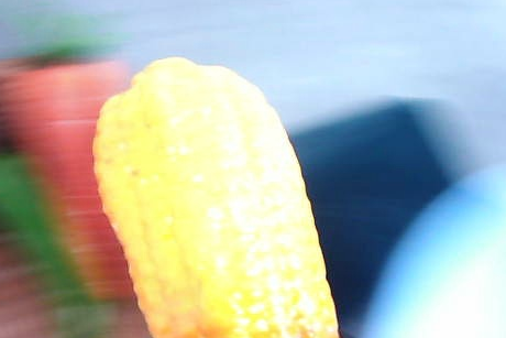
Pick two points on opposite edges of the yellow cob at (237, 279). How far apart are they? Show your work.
Actual size ≈ 3.9 cm
Edge pixels: (140, 307), (322, 256)
Size in the image = √((322 − 140)² + (307 − 256)²) = 189 px
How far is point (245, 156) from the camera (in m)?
0.094
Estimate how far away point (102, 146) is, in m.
0.101
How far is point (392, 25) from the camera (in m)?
0.515
